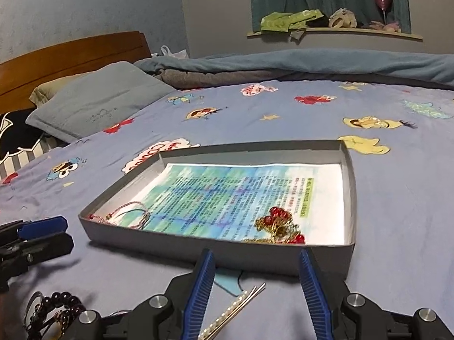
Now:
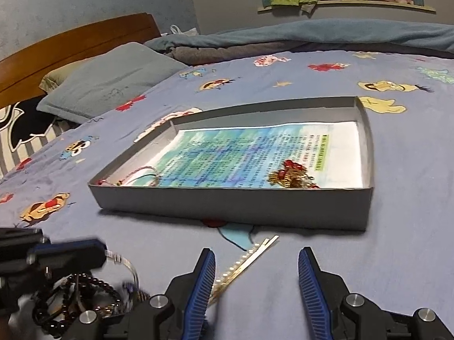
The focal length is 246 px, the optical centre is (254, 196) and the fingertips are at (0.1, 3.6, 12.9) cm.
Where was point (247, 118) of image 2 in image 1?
[235, 157]
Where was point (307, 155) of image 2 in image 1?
[292, 200]
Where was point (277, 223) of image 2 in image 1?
[264, 270]
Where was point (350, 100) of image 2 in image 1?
[336, 143]
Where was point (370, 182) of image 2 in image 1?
[351, 238]
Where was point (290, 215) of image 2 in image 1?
[277, 263]
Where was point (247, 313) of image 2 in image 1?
out of view
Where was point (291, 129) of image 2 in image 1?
[277, 171]
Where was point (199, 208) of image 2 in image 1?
[189, 251]
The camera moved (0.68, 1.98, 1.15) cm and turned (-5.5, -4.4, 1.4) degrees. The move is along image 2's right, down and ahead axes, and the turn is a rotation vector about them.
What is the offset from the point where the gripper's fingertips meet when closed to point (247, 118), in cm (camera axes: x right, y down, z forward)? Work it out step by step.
Same point in image 1: (235, 157)
Lens distortion: too large to triangulate
Depth ≈ 33.6 cm
Right of the camera ≈ -1.0 cm
Down from the camera ≈ -11.0 cm
Offset = (right, down, depth) - fingertips = (-1.0, -11.0, 33.6) - (0.1, 3.6, 12.9) = (-1.1, -14.6, 20.7) cm
Between the fingers? no
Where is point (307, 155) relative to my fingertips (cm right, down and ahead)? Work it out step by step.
Same point in image 1: (292, 200)
Lens distortion: small
Without the rotation = (292, 200) rotated by (5.5, 4.4, -1.4) degrees = (312, 175)
Parallax in y = 175 - 155 = 20 px
Pixels from centre = 175 - 196 = -21 px
Depth = (focal length · move down - pixels from centre · move ahead) / parallax = (246 · 1.98 - (-21) · 1.15) / 20 = (487.08 - (-24.15)) / 20 = 511.23 / 20 = 25.6 cm
Right of the camera ≈ 5.6 cm
Down from the camera ≈ -4.4 cm
Offset = (right, down, depth) - fingertips = (5.6, -4.4, 25.6) - (0.1, 3.6, 12.9) = (5.5, -8.0, 12.7) cm
Between the fingers? no
